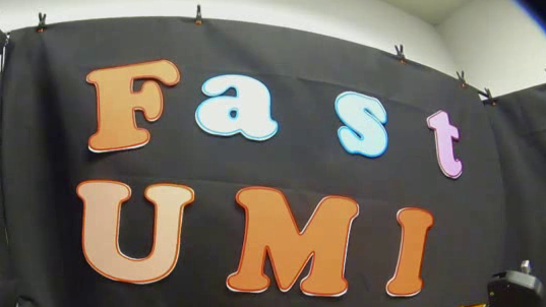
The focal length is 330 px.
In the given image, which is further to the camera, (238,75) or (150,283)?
(238,75)

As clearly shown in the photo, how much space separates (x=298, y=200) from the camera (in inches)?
35.14

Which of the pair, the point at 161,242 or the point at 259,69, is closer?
the point at 161,242

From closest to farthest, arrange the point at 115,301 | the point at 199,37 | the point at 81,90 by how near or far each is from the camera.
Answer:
the point at 115,301 → the point at 81,90 → the point at 199,37

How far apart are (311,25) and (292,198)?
76.5 cm

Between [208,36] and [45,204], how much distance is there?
0.79m

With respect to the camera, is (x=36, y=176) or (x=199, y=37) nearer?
(x=36, y=176)

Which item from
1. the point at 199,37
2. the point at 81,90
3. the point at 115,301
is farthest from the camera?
the point at 199,37

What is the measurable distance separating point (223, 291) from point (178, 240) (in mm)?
197

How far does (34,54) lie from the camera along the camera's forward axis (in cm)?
83.0

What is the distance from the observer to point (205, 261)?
0.79 m

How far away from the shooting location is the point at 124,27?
93.5cm

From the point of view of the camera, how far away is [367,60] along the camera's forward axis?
113.2cm

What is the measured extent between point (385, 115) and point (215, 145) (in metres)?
0.60

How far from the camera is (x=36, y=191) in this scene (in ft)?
2.40

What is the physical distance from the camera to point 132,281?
0.73m

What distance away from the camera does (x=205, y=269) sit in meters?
0.78

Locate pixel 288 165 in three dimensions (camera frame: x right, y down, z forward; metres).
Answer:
(0.042, 0.035, 0.918)

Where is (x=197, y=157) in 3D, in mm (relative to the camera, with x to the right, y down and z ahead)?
(-201, 11, 858)

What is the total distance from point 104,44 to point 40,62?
0.22 m

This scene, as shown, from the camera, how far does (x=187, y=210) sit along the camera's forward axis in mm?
807

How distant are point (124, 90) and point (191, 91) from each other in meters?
0.19

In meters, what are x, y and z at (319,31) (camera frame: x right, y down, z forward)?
(0.230, -0.534, 1.183)
